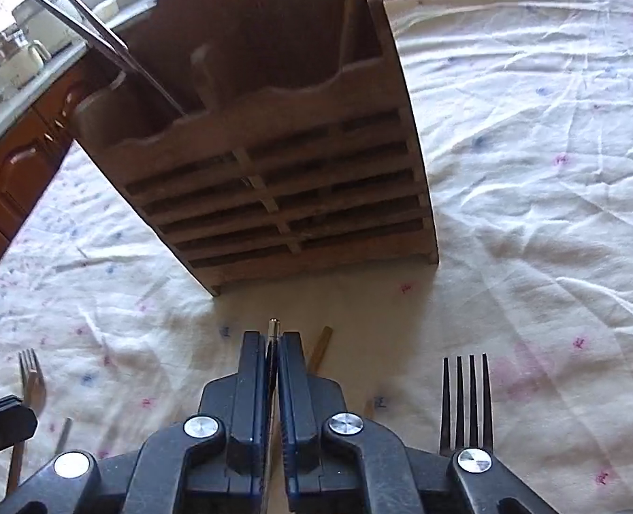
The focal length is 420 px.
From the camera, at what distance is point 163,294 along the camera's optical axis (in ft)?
0.893

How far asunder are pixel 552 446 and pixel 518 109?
230mm

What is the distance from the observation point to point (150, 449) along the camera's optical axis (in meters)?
0.070

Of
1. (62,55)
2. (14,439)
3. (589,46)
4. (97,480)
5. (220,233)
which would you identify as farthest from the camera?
(62,55)

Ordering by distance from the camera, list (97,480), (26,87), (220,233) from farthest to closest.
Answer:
(26,87), (220,233), (97,480)

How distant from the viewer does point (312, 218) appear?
203 mm

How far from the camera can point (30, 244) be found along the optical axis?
404mm

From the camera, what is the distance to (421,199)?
18.9 centimetres

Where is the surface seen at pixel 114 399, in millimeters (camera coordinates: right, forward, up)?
(-122, 227, -90)

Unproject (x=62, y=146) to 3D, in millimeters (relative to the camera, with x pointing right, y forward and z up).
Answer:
(-793, 1114, 345)

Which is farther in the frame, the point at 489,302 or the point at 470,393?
the point at 489,302

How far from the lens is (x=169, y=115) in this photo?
20.7 cm

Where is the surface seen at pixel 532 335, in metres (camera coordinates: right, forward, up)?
(0.101, 0.175, -0.037)

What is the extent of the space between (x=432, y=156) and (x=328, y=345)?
147 millimetres

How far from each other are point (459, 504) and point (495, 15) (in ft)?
1.468

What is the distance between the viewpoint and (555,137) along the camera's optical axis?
242 mm

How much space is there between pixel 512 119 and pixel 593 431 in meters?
0.215

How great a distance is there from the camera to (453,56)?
0.343m

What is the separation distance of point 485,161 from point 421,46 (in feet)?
0.616

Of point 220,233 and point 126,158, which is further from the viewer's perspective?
point 220,233

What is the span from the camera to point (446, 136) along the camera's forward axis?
10.99 inches

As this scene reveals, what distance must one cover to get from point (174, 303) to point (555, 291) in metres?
0.226

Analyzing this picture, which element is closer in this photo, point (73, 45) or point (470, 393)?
point (470, 393)
